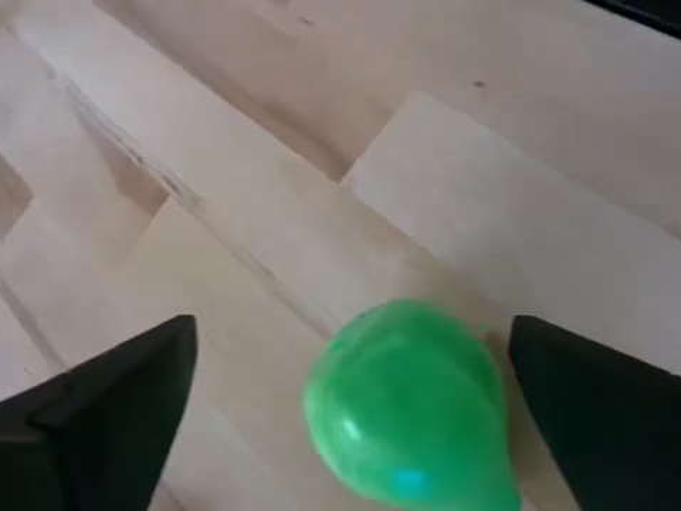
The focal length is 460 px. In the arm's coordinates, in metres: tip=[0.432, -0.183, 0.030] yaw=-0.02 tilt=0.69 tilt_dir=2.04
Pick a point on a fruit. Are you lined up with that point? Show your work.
Fruit: at (412, 402)
Where the gripper would land if lowered straight down: (365, 339)
Gap right in the picture ≈ 0.011 m
Gap up in the picture ≈ -0.014 m
Picture right, in the arm's axes = (cos(yaw), sin(yaw)) = (cos(-0.02), sin(-0.02)) = (1.000, -0.020)
Picture up, in the arm's axes = (-sin(yaw), cos(yaw)) = (0.020, 1.000)
Move = gap right × picture right + gap up × picture up = 0.011 × (1.000, -0.020) + (-0.014) × (0.020, 1.000) = (0.011, -0.014) m
New position = tip + move = (0.432, -0.183) + (0.011, -0.014) = (0.443, -0.197) m
Distance to move = √(0.011² + (-0.014)²) = 0.018 m
Lined up (within 0.02 m)? 0.018 < 0.02, so yes
